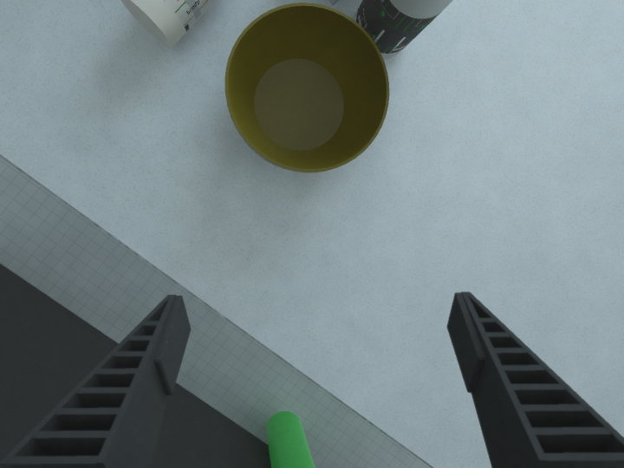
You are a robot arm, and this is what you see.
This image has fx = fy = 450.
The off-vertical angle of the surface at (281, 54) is 43°.
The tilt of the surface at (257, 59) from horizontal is 54°.
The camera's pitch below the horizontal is 80°.
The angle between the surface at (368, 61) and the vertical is 11°.
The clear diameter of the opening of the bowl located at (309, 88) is 0.110 metres.
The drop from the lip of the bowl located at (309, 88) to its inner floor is 0.047 metres.
